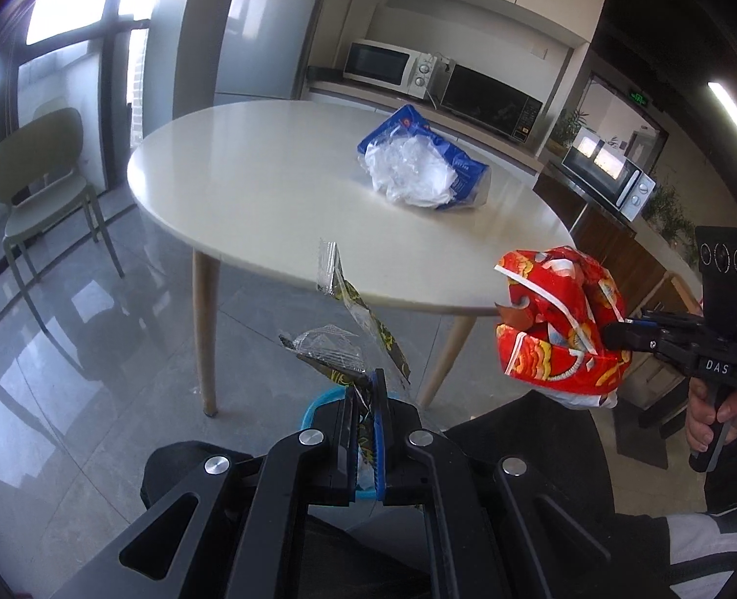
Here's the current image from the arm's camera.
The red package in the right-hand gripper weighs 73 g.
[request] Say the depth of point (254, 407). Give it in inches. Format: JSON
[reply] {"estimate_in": 32.0}
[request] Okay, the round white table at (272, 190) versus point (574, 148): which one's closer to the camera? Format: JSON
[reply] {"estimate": "round white table at (272, 190)"}
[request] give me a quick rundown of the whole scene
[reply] Kitchen or break area with a round white table on a shiny grey tiled floor and microwaves on the counters behind. A blue and clear plastic package lies on the table. One gripper holds a crumpled shiny wrapper over a blue-rimmed container, and a second hand-held gripper on the right holds a red package.
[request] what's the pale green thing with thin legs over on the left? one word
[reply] Chair
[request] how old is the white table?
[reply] Can't tell the table's age from a photo.
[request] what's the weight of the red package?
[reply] 73 g
